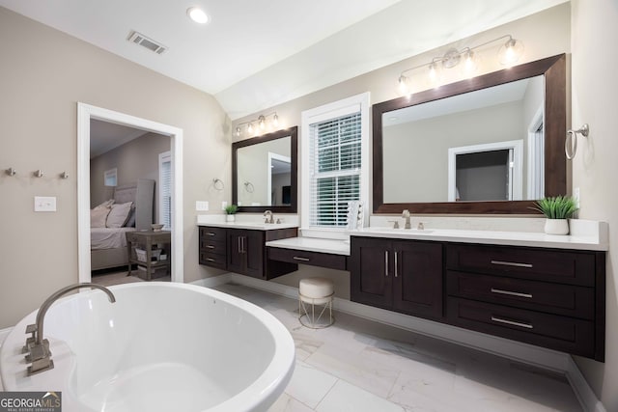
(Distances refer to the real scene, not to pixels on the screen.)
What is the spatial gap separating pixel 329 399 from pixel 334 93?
9.01ft

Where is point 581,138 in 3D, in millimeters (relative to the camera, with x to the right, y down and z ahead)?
(1681, -417, 1470)

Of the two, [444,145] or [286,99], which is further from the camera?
[286,99]

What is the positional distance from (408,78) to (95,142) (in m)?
6.85

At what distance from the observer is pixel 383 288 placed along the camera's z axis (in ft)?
6.07

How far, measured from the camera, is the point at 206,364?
1.52 metres

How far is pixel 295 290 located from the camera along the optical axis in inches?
116

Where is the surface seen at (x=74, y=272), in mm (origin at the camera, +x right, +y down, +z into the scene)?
(-2278, 648, 2320)

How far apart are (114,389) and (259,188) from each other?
8.04ft

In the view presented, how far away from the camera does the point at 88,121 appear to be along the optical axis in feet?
7.91

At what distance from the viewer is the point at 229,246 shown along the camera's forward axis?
9.75 ft

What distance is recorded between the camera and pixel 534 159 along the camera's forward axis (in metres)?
1.75

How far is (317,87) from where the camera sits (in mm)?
2801

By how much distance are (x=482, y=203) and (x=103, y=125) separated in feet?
20.2

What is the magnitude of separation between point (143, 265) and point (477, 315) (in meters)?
4.35

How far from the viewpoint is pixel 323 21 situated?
2164mm

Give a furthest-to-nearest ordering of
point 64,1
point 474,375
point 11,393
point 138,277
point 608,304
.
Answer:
point 138,277, point 64,1, point 474,375, point 608,304, point 11,393

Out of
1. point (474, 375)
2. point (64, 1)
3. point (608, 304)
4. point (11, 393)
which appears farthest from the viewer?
point (64, 1)

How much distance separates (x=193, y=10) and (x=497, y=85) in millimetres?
2580

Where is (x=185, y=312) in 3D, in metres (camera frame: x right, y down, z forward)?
(-0.85, 0.74, 1.65)

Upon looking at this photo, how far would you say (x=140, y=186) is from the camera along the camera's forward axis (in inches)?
185

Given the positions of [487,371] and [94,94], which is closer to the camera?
[487,371]

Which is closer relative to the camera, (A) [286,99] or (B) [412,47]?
(B) [412,47]
